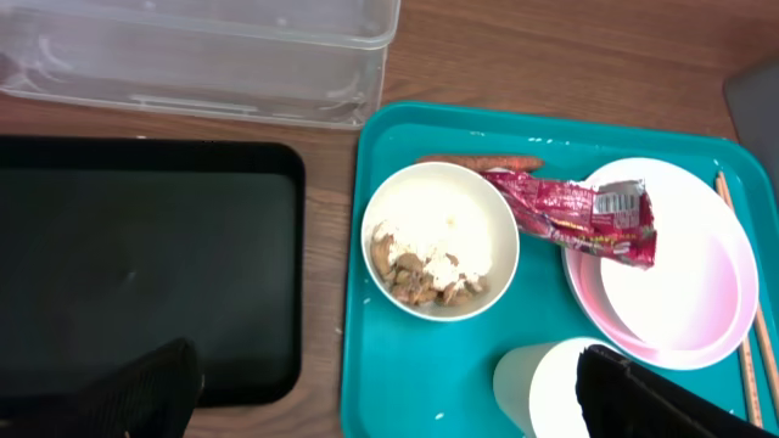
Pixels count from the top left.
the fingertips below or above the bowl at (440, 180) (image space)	Below
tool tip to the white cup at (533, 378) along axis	3.9 inches
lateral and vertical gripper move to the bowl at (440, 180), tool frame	Right by 1.6 inches, down by 1.5 inches
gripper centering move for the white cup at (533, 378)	Right by 3.4 inches, down by 4.7 inches
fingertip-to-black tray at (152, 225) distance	11.3 inches
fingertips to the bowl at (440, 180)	9.2 inches
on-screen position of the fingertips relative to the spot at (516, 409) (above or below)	Above
